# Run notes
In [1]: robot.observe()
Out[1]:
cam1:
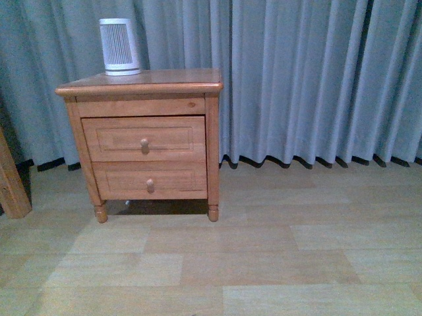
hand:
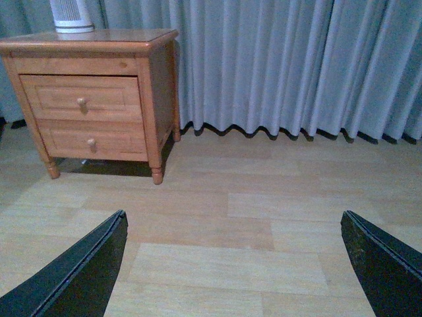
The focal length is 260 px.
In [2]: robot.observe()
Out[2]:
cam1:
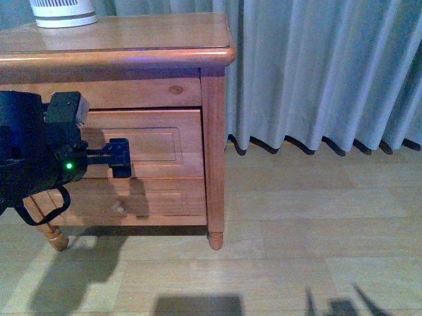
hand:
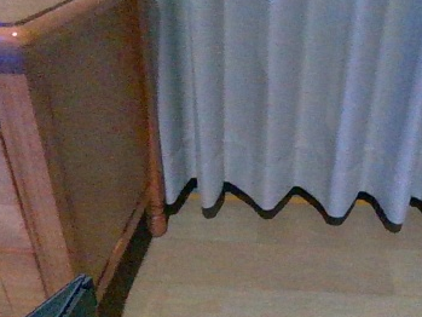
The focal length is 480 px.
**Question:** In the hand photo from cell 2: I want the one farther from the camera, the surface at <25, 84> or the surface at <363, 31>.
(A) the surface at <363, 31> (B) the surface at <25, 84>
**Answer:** A

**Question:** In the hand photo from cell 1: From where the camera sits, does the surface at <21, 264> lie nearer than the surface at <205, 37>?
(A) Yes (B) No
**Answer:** A

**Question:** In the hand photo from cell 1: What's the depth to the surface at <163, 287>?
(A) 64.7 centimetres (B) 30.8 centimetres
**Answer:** A

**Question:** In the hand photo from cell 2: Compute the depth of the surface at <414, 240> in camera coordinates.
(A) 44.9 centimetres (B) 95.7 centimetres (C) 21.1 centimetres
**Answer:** B

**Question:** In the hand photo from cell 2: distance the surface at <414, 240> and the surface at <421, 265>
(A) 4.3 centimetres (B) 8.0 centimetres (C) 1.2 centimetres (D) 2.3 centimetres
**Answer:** B

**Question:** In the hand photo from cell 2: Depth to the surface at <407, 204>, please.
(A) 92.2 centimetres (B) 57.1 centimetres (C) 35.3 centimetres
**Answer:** A

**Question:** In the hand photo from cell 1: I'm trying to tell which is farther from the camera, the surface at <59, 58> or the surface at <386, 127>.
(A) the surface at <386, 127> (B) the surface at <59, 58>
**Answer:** A

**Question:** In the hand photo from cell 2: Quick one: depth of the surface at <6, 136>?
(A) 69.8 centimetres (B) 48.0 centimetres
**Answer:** B

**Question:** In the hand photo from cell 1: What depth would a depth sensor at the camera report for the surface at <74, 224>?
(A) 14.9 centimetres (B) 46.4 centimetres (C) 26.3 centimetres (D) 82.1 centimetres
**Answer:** D

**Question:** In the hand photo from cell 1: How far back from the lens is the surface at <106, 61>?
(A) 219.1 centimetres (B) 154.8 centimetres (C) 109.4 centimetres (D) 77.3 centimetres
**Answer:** D

